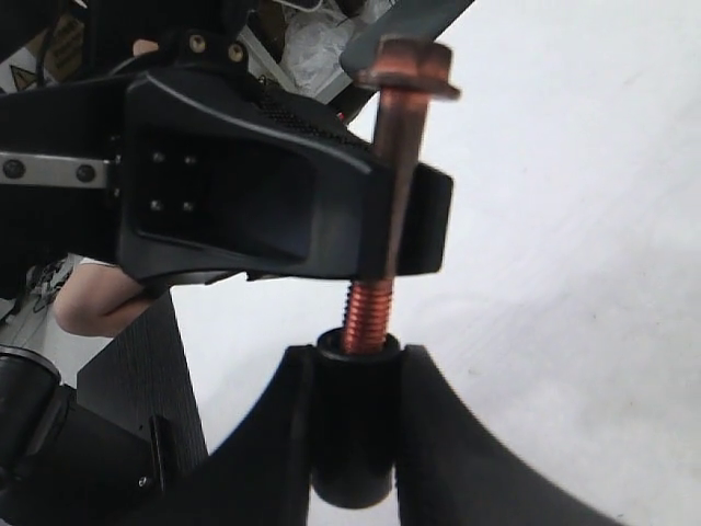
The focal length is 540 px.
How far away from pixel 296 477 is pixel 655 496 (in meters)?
0.25

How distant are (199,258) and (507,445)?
0.24 metres

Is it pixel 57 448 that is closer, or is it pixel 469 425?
pixel 469 425

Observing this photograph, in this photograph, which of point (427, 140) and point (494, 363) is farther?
point (427, 140)

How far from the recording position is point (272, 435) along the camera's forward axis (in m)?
0.08

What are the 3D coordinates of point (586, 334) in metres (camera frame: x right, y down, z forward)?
(0.138, 0.056, 0.323)

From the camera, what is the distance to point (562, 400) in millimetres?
306

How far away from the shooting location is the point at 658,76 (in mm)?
430

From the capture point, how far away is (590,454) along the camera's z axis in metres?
0.28

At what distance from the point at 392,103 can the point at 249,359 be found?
43.9cm

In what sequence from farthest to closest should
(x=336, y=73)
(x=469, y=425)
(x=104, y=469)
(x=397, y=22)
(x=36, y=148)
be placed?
(x=336, y=73) > (x=397, y=22) > (x=104, y=469) > (x=36, y=148) > (x=469, y=425)

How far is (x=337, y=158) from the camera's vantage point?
4.01 inches

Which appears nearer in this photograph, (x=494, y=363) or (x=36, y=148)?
(x=36, y=148)

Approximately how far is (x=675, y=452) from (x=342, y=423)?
0.749 feet

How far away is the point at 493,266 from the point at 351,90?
211.5 cm

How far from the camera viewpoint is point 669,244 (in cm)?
33.0

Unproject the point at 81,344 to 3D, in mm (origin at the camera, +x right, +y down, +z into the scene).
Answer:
(-1289, 488, 2547)

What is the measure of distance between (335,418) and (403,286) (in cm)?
34.5

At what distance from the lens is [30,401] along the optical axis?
1.333 ft

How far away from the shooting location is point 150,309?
0.70 m

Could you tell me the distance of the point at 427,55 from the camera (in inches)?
3.66

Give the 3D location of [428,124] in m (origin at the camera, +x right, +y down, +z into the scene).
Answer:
(0.080, -0.127, 0.589)

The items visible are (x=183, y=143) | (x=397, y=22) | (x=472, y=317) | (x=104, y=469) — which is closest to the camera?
(x=183, y=143)
